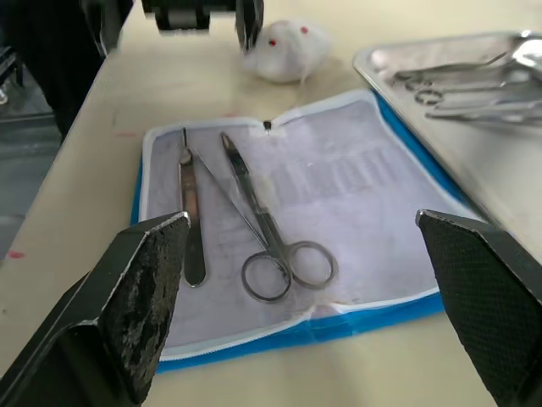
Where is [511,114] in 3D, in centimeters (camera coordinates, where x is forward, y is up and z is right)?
(24.0, 6.2, 17.6)

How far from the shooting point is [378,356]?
0.413 ft

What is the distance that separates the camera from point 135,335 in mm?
65

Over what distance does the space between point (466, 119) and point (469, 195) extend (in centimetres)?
8.6

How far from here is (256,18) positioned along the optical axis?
0.676 feet

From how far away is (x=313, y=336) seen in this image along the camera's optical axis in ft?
0.432

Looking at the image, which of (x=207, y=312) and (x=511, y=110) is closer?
(x=207, y=312)

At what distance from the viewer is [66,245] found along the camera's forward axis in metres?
0.167

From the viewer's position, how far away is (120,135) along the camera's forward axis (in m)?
0.230

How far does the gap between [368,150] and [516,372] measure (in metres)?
0.153

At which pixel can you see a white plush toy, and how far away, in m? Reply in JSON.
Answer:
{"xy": [284, 60], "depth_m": 0.278}

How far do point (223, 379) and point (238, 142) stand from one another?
0.134 m

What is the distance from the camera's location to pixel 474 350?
0.073m

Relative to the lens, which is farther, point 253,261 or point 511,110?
point 511,110

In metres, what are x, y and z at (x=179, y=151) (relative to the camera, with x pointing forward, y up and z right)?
(0.204, 0.030, -0.056)

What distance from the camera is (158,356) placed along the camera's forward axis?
7.4 cm

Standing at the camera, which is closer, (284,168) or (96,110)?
(284,168)

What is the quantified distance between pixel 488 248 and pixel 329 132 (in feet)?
0.510
